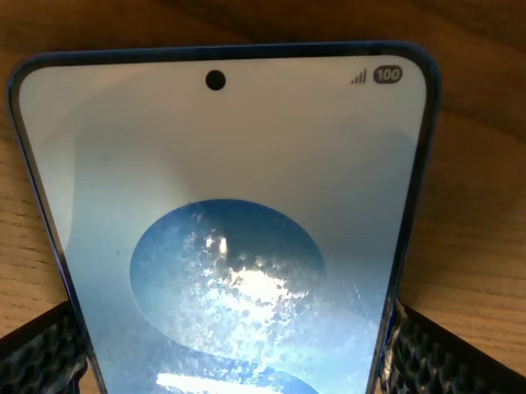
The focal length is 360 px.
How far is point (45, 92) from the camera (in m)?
0.063
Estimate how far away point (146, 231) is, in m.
0.073
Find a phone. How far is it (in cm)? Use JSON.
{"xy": [225, 159], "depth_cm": 6.6}
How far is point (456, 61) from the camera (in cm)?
6.5
